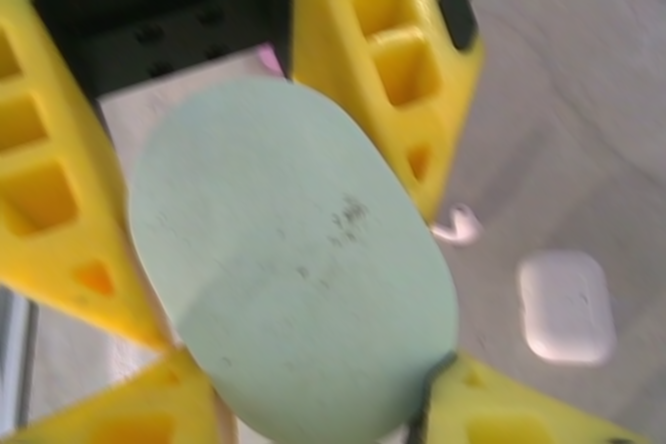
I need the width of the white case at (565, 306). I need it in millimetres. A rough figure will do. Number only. 44
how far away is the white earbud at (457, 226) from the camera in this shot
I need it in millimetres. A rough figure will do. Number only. 328
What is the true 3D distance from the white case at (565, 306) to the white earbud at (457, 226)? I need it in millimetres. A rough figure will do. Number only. 71
